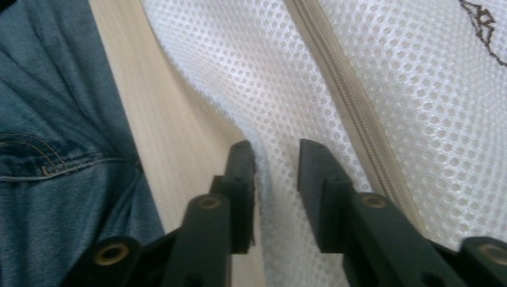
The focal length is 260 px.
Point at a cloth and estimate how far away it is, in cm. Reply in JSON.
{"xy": [77, 200], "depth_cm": 17.8}
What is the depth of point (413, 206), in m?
0.091
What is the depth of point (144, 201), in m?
0.199
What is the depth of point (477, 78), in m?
0.096
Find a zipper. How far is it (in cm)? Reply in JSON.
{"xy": [365, 130], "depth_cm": 9.4}
